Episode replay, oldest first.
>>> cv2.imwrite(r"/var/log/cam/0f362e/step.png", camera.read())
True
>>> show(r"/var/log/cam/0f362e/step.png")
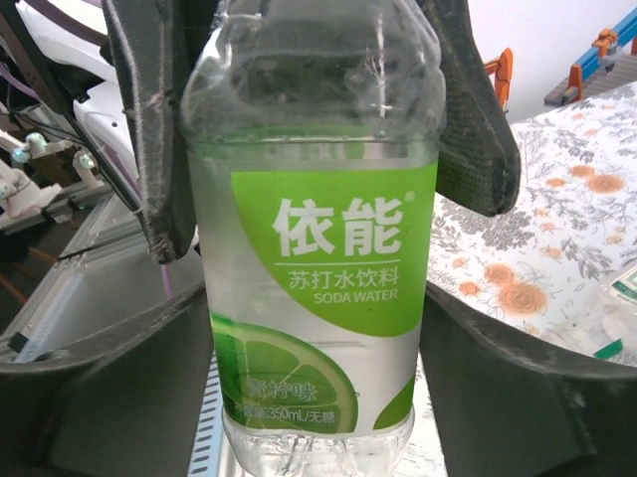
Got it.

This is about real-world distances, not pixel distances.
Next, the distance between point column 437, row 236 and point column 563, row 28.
roughly 18.0 in
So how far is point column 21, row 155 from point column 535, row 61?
roughly 49.4 in
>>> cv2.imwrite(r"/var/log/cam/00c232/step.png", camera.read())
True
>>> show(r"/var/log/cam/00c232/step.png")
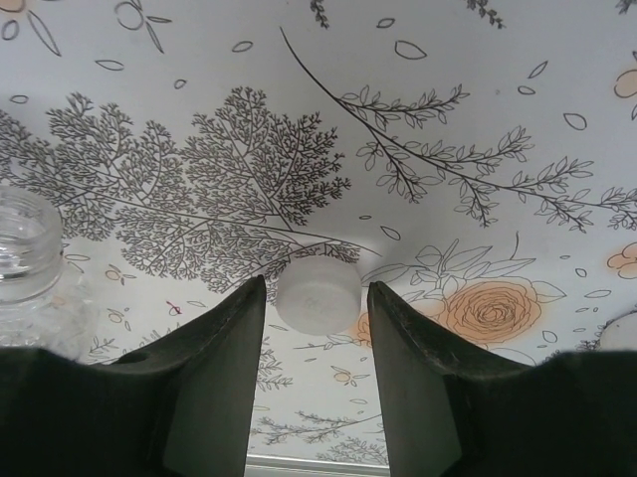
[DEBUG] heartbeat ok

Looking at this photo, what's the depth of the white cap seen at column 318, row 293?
roughly 5.7 in
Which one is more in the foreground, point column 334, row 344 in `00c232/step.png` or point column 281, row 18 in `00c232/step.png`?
point column 281, row 18 in `00c232/step.png`
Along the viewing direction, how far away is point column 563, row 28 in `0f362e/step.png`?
roughly 26.2 in
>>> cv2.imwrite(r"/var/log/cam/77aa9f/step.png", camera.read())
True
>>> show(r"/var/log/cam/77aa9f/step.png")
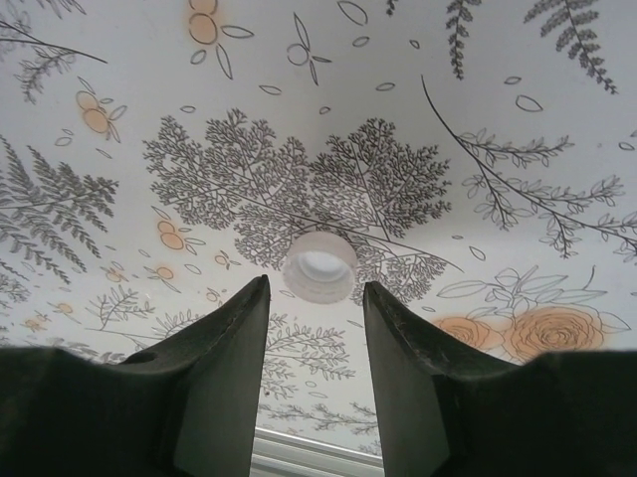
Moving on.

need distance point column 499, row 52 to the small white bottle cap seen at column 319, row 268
roughly 4.1 in
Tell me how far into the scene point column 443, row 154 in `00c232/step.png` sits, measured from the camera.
roughly 4.6 in
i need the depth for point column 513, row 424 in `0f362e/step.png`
roughly 2.8 in
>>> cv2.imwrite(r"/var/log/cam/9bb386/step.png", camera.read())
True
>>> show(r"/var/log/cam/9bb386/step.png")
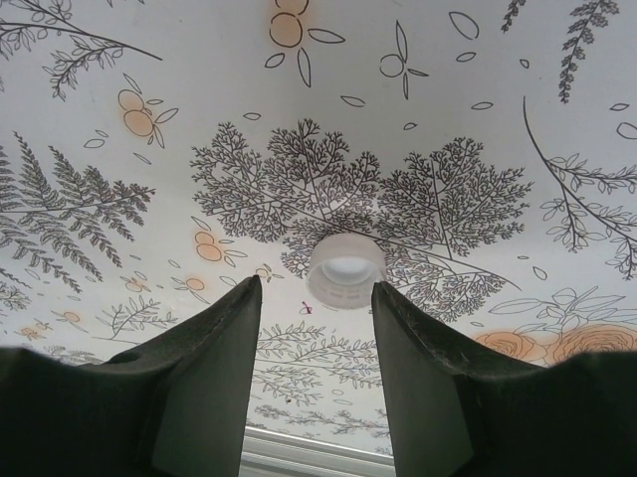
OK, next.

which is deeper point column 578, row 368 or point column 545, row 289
point column 545, row 289
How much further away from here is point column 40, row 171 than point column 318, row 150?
roughly 0.9 in
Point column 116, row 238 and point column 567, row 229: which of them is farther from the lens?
point column 116, row 238
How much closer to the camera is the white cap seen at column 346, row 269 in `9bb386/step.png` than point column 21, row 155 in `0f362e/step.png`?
35.5 in
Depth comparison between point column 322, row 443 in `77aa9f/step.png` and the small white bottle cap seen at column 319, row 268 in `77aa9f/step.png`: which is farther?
point column 322, row 443 in `77aa9f/step.png`
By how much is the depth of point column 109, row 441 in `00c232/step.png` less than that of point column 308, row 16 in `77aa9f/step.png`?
2.8 in
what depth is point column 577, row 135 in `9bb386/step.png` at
roughly 4.6 in
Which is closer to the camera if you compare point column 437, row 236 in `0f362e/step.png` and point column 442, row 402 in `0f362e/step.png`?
point column 442, row 402 in `0f362e/step.png`
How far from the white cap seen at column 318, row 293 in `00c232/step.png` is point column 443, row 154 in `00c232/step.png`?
roughly 2.5 in
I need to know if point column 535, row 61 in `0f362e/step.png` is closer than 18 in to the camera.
no
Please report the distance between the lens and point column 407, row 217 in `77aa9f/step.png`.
roughly 6.0 in
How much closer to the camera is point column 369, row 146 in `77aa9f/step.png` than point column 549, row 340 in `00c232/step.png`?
1.2 in
